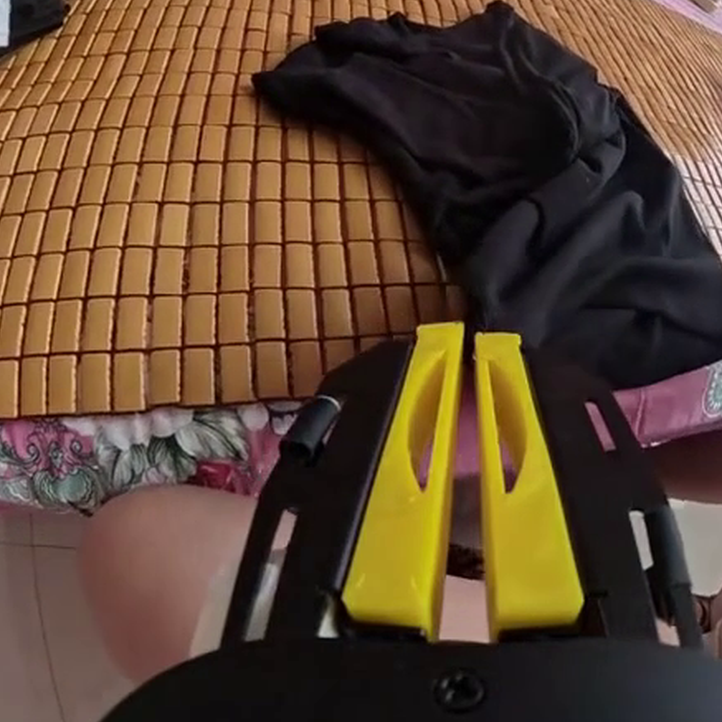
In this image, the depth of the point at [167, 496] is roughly 30 centimetres.
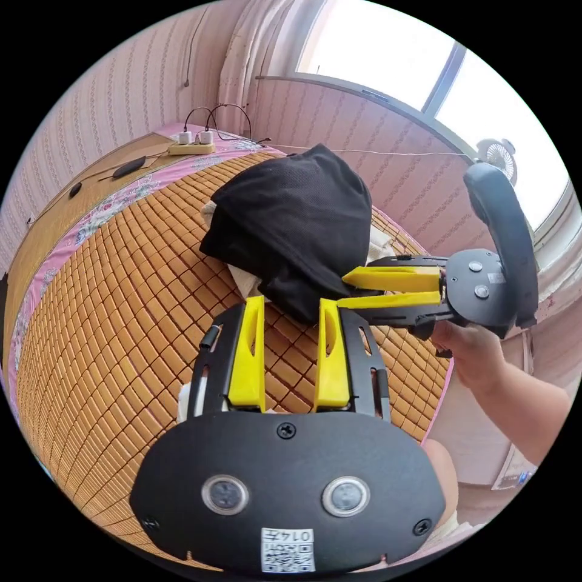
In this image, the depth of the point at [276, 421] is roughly 5 centimetres.
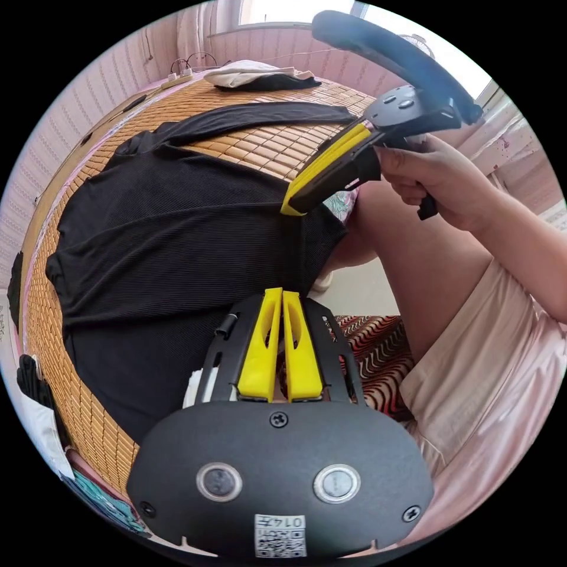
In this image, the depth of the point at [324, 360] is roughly 7 centimetres.
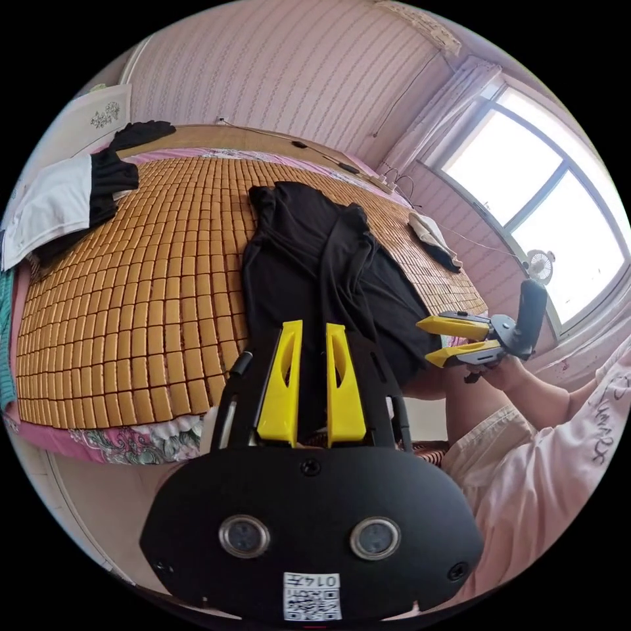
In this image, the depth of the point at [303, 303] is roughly 30 centimetres.
